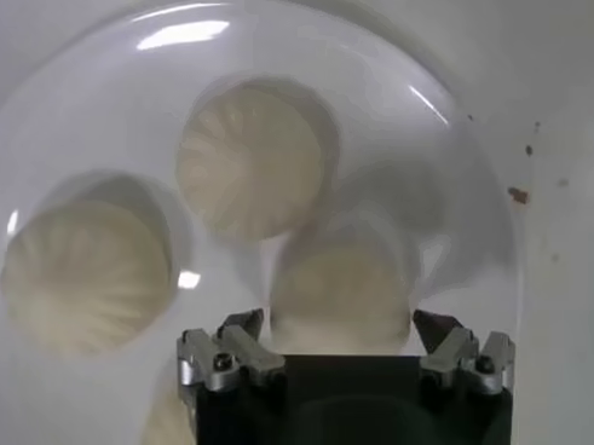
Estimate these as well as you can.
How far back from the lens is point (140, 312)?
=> The camera is 0.221 m from point (140, 312).
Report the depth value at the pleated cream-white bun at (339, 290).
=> 0.228 m from the camera.
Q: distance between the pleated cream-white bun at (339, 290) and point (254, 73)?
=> That's roughly 0.132 m.
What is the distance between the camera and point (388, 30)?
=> I'd say 0.235 m.
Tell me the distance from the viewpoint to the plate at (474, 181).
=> I'd say 0.228 m.
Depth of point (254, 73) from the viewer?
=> It's 0.224 m away.
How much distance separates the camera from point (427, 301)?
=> The depth is 0.237 m.
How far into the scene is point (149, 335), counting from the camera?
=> I'd estimate 0.235 m.
